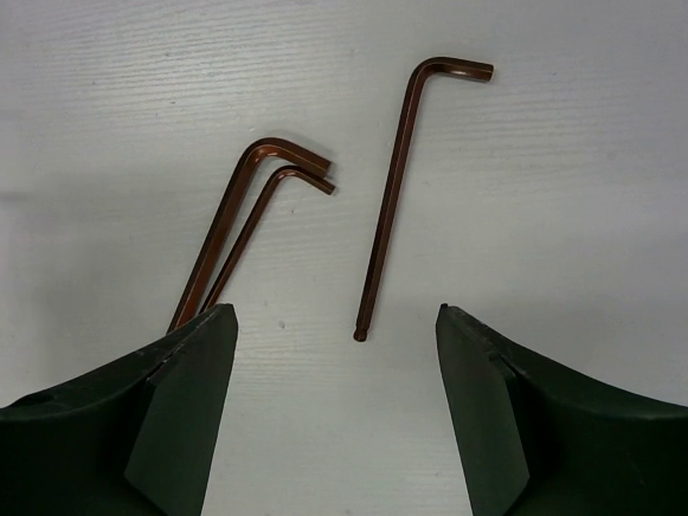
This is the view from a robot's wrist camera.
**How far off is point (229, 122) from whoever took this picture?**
0.254 metres

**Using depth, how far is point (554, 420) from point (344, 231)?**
0.197 metres

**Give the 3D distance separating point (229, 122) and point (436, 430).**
0.213 metres

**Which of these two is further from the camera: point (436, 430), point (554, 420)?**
Point (436, 430)

